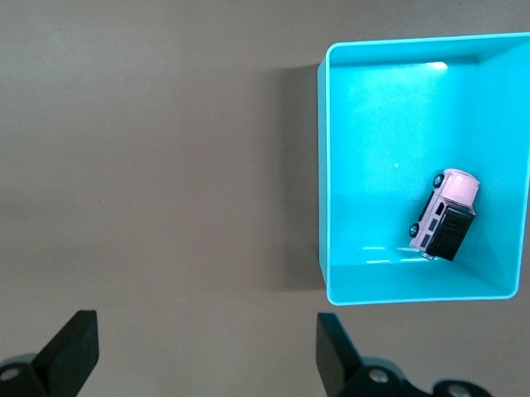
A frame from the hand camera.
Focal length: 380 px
sideways move to the turquoise bin at (324, 192): Right: 12.9 centimetres.
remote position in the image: No remote in view.
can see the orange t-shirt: No.
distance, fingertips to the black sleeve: No black sleeve in this image.
fingers to the pink jeep toy forward along the gripper's pointing direction: 33.4 centimetres.
